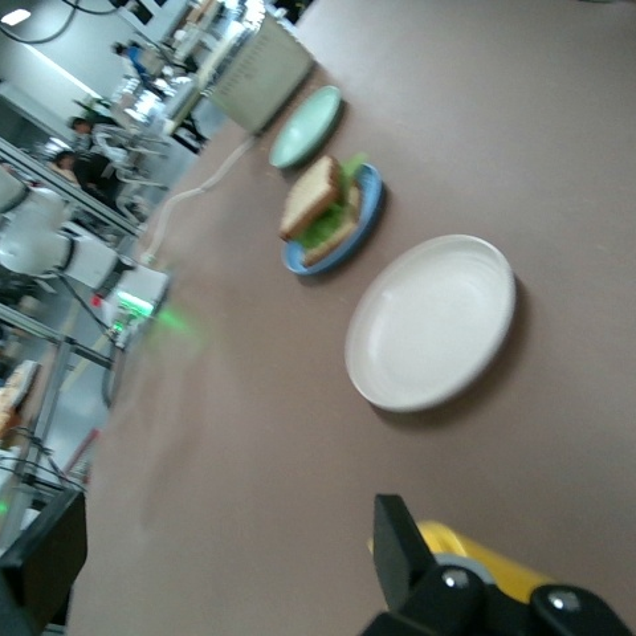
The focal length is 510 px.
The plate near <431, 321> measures 197 millimetres across.
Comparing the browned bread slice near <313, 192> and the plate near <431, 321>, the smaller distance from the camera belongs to the plate.
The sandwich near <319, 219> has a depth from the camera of 798 millimetres.
